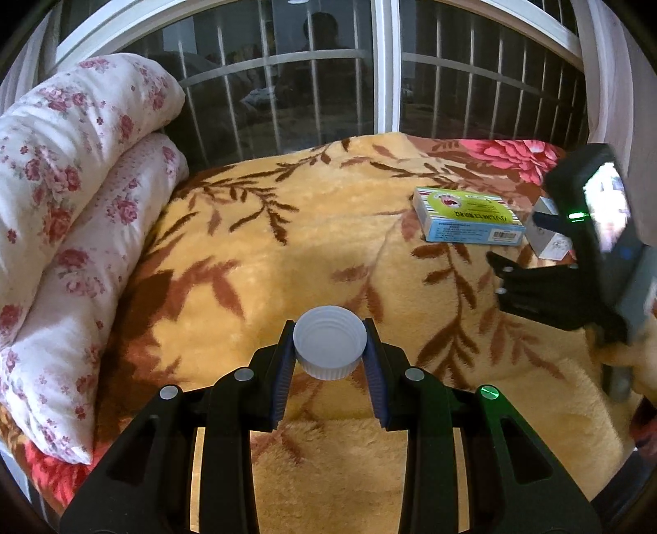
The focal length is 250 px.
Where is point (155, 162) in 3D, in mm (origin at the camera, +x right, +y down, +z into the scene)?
(-278, -168, 307)

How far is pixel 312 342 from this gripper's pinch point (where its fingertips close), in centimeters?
3.5

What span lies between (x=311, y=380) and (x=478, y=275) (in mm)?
205

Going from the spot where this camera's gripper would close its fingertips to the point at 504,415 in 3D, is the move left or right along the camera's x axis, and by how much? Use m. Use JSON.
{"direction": "right", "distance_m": 0.051}

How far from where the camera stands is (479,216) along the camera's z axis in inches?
10.43

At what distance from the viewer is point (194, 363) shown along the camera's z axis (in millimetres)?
193

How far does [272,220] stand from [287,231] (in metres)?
0.03

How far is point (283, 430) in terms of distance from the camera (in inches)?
5.60

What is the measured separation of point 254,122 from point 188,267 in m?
0.48

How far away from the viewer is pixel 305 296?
0.752 ft

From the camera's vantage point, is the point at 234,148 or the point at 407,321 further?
the point at 234,148

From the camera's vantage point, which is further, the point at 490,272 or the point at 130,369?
the point at 490,272

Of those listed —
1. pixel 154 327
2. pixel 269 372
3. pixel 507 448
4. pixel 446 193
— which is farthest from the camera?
pixel 446 193

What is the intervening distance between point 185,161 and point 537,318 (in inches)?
23.35

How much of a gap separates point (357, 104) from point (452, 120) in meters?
0.28

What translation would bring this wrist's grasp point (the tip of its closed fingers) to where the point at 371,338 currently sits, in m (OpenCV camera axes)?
(0.016, -0.007, -0.035)

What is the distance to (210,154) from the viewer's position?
594 mm

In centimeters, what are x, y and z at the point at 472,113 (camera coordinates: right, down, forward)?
(41.9, -45.1, 55.7)

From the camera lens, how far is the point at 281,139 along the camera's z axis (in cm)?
59.9

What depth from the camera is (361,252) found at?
0.27 m

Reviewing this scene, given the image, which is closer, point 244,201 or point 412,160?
point 244,201

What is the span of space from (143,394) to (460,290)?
32.6cm

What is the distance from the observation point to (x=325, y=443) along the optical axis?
0.14 meters

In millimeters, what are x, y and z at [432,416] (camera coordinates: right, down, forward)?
(27, 40, 55)

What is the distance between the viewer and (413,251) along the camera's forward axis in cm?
26.7

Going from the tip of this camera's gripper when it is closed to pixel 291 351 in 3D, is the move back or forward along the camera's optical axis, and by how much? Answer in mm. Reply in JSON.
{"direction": "back", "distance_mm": 34}

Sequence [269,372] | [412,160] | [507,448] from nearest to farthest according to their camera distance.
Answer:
[507,448], [269,372], [412,160]
